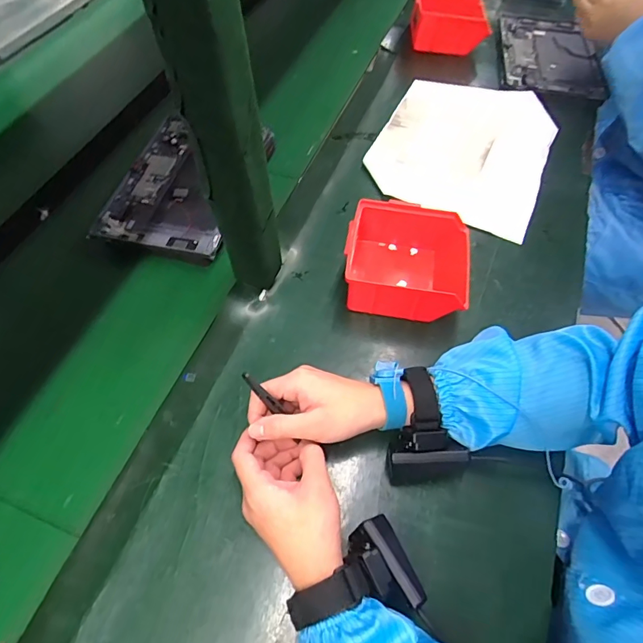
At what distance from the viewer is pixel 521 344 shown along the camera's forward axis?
1.373ft

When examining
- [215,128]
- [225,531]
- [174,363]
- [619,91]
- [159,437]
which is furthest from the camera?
[619,91]

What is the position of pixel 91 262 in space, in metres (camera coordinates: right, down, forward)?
(-0.418, -0.108, 0.793)

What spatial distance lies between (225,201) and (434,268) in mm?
275

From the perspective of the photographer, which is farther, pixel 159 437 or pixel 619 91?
pixel 619 91

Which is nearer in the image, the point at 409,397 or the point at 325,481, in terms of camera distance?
the point at 325,481

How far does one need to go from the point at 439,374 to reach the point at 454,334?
109mm

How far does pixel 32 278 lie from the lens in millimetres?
762

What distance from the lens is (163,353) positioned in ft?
1.654

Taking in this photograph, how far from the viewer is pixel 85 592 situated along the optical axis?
0.360 m

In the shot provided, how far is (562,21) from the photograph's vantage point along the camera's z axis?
958 mm

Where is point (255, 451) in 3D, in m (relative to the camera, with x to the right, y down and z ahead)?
(-0.059, 0.117, 0.394)

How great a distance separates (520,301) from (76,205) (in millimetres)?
719

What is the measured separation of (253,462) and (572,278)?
0.443 metres

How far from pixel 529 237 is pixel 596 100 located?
1.260ft

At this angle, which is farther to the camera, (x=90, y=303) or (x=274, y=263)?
(x=90, y=303)

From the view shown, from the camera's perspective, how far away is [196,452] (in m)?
0.423

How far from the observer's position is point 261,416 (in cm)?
39.1

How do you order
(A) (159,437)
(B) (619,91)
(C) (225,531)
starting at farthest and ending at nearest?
(B) (619,91), (A) (159,437), (C) (225,531)

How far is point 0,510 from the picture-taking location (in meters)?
0.405

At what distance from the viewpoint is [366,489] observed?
40.7 centimetres

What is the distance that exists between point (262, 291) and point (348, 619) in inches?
13.15

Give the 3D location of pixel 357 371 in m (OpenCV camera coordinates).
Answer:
(0.038, 0.054, 0.472)
